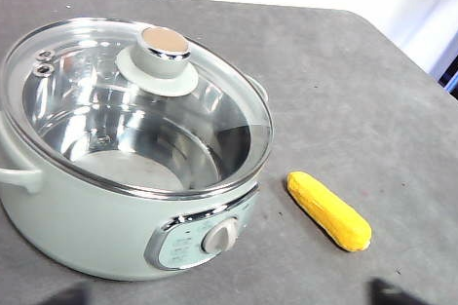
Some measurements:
- If this photo were mirrored horizontally, would the knob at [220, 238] appear to the right or left of the lid?
A: right
B: left
- B
- With the camera turned upside down around its lens axis, which side of the knob would the lid be on, right or left?
A: right
B: left
- A
- Suppose the photo is turned upside down. Does the knob end up nearer the bottom than the lid?
A: yes
B: no
- B
